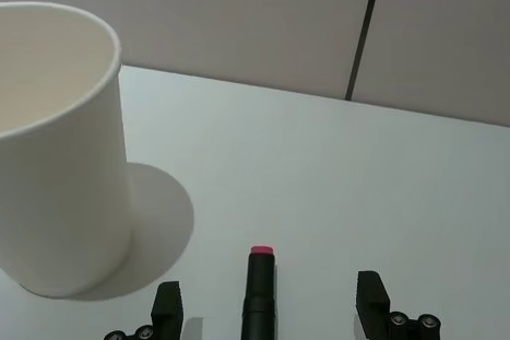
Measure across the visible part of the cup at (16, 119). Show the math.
Actual size ≈ 13.7 cm
Edges: (9, 3), (27, 288)
Apparent size = sqrt((27 - 9)^2 + (288 - 3)^2) = 286 px
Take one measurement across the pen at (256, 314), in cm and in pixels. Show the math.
Actual size ≈ 1.5 cm
Edges: (243, 314), (276, 314)
Apparent size = 276 - 243 = 33 px
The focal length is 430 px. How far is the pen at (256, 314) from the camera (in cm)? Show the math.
Distance from the camera = focal length * actual size / apparent size = 430 * 1.5 / 33 = 19.5 cm
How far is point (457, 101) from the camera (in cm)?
33.8
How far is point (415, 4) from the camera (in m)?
0.29
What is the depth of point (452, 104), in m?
0.34
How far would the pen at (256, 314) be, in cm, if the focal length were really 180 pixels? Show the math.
Distance from the camera = focal length * actual size / apparent size = 180 * 1.5 / 33 = 8.2 cm
